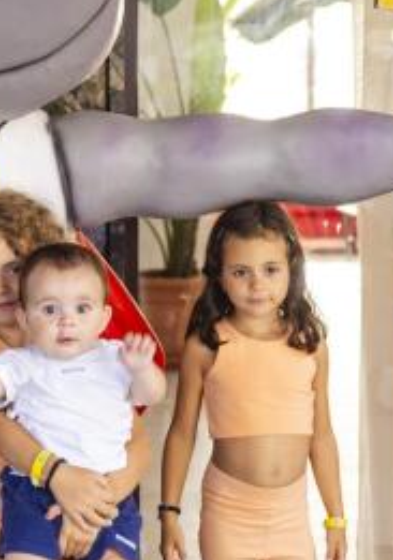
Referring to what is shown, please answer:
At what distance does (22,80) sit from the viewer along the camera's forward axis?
2.96 meters

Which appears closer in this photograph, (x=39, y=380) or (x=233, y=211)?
(x=39, y=380)

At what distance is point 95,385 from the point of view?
109 inches

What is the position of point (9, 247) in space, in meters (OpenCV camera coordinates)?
(-0.30, -0.05, 2.87)

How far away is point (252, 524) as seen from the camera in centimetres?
333

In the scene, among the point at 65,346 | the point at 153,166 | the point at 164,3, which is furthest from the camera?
the point at 164,3

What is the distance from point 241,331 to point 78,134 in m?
0.50

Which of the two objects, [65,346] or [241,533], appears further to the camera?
[241,533]

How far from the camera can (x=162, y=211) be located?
3.24 meters

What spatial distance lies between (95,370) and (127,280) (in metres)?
1.40

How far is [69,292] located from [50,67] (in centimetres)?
45

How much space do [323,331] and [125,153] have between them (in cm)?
53

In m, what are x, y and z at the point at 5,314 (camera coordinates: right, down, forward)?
(-0.31, 0.06, 2.92)

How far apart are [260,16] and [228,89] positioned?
0.19 meters

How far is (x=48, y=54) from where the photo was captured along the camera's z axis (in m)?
2.94

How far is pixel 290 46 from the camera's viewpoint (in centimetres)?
424

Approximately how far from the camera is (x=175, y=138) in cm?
322

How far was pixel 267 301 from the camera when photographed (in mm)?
3321

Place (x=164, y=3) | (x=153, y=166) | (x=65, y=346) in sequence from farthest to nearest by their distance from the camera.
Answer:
(x=164, y=3) → (x=153, y=166) → (x=65, y=346)

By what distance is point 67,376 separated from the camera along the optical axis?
2.76m

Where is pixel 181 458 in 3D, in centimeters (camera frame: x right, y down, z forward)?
(-3, 34, 337)
